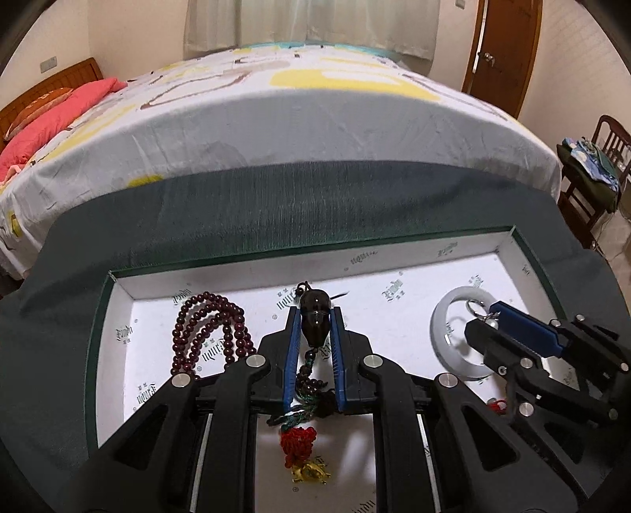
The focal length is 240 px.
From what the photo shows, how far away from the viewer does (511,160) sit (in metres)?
0.304

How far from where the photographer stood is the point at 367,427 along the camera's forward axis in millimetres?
107

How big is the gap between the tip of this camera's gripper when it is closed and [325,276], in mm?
36

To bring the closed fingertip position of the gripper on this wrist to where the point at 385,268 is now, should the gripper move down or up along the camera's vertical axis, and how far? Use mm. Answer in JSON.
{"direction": "up", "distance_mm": 26}

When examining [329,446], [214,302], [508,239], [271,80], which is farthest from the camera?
[271,80]

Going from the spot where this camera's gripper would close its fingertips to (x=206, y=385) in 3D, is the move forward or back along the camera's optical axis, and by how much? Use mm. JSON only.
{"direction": "back", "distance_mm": 61}

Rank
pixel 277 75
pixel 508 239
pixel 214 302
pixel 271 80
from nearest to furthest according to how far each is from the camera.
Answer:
pixel 214 302, pixel 508 239, pixel 271 80, pixel 277 75

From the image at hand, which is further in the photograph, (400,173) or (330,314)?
(400,173)

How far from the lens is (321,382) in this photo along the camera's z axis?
120mm

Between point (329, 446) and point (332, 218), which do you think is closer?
point (329, 446)

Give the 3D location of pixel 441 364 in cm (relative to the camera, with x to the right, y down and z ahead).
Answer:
(8.0, 6.9, 12.8)

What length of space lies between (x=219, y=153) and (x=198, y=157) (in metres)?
0.029

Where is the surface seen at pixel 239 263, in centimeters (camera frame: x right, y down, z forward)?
(-4.5, 0.5, 13.8)

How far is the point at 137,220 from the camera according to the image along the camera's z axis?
0.216 m

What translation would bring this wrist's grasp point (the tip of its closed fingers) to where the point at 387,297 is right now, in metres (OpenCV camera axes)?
(0.049, -0.006, 0.027)

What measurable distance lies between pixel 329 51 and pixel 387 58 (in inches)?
25.69

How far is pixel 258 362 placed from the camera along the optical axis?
77 mm

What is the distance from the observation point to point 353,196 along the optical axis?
9.52 inches

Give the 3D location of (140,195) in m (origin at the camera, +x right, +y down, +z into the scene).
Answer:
(-0.227, -0.078, 0.248)

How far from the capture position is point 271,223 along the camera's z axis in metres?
0.214

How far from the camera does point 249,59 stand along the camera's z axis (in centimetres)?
60.9

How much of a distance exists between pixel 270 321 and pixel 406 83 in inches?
17.27

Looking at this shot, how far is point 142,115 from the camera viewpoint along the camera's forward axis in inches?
10.28

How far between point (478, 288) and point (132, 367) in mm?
253

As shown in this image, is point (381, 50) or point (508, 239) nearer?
point (508, 239)

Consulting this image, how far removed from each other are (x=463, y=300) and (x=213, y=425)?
17.4 cm

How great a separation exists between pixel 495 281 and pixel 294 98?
0.955 ft
